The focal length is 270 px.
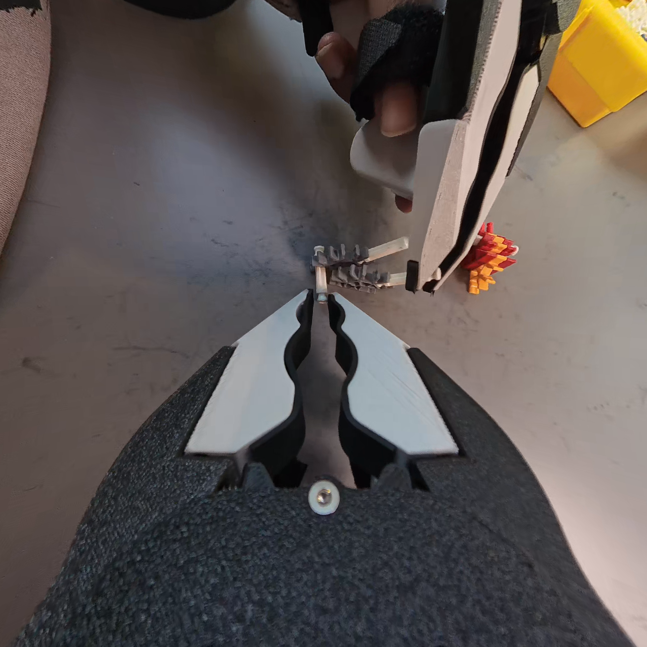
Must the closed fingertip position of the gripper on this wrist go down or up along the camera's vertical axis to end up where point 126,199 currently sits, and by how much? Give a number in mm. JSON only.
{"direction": "up", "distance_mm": 55}

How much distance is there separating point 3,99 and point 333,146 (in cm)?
17.3

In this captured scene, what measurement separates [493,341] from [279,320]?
13.8cm

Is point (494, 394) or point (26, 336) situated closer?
point (26, 336)

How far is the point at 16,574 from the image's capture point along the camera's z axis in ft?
0.36

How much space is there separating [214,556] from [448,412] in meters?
0.06

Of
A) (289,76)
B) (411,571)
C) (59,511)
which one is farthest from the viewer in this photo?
(289,76)

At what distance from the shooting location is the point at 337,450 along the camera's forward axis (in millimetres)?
141

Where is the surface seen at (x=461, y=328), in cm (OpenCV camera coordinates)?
(8.6, 0.3, 16.8)

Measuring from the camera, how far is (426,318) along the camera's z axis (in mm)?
166

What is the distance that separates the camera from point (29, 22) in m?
0.15

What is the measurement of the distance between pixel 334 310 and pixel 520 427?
0.13 m

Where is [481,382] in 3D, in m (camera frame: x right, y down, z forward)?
(0.095, 0.035, 0.162)

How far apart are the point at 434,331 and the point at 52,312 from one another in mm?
204

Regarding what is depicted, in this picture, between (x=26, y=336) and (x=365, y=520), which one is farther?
(x=26, y=336)

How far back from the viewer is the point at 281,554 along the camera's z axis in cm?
4.5

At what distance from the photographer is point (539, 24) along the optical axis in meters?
0.10

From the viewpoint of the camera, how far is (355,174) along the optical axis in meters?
0.18

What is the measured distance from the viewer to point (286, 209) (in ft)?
0.55

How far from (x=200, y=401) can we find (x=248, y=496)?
33 millimetres

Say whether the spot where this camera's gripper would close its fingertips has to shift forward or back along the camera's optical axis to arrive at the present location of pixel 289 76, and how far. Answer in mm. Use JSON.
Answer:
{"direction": "forward", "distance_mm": 35}

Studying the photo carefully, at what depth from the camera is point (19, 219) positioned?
0.14 meters

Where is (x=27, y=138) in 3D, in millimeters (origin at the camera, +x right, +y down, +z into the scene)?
(-159, -99, 146)

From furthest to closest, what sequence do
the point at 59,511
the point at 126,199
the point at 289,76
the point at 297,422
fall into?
the point at 289,76 > the point at 126,199 > the point at 59,511 > the point at 297,422

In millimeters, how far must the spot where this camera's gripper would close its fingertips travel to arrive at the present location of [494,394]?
117

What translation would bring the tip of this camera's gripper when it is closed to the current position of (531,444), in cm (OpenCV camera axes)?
(12.1, 8.5, 0.6)

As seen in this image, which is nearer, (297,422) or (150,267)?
(297,422)
